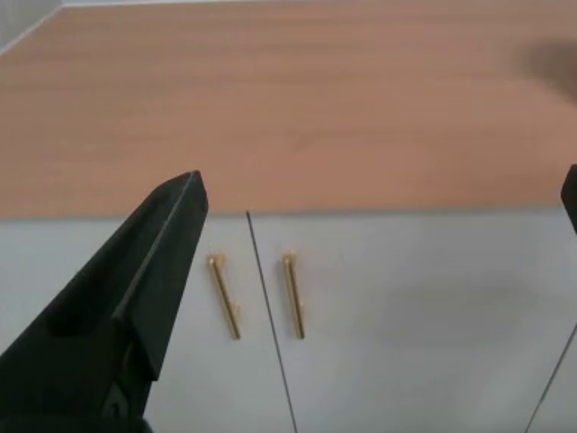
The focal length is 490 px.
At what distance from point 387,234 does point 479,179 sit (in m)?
0.11

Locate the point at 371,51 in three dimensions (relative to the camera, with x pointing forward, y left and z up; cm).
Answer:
(71.2, -12.5, 24.9)

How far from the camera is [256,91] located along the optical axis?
0.64m

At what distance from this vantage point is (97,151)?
1.868 feet

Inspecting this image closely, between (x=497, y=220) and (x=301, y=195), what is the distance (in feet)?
0.67

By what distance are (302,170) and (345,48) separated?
0.32 m

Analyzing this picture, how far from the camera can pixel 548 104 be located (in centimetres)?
55.0

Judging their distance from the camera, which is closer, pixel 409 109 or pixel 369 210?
pixel 369 210

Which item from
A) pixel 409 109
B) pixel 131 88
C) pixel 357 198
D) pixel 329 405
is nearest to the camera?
pixel 357 198

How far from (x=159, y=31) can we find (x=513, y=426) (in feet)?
3.06

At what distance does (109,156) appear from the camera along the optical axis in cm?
55.9

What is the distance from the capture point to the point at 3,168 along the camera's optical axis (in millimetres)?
562

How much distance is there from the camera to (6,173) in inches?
21.81

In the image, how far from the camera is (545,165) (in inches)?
18.30

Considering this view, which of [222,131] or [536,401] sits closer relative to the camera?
[222,131]

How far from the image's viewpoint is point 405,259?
0.53 metres

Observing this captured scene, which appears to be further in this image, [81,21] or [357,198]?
[81,21]

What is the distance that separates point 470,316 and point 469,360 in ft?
0.39

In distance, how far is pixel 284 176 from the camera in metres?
0.49

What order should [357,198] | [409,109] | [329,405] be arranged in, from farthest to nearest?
[329,405], [409,109], [357,198]

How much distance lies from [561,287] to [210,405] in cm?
59.0

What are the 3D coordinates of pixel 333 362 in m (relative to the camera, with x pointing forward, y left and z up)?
(0.706, -0.068, -0.212)

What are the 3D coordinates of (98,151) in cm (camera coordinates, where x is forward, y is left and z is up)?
(56.9, 20.9, 7.4)
